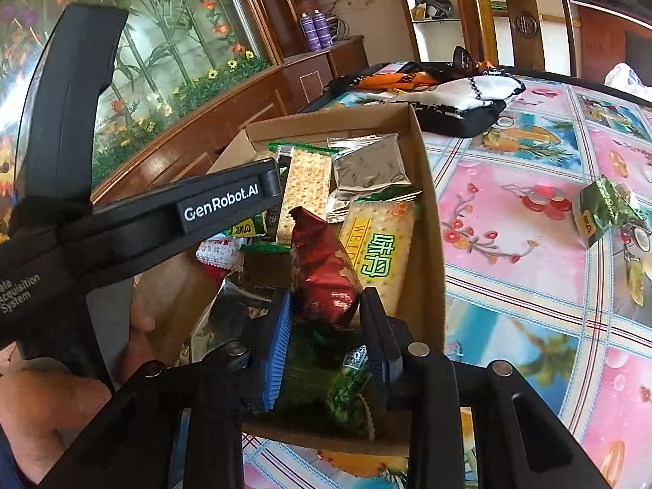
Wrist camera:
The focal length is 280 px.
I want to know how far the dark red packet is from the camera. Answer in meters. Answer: 0.116 m.
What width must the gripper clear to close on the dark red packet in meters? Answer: 0.026 m.
